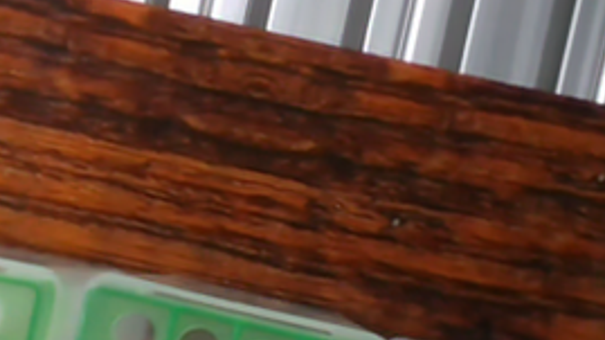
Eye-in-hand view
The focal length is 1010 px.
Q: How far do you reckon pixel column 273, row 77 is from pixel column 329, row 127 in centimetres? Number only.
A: 3.0
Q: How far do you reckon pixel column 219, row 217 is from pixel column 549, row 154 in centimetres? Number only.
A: 13.4
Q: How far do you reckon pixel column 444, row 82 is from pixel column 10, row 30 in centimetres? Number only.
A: 17.2
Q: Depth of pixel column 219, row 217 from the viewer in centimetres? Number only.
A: 40.1
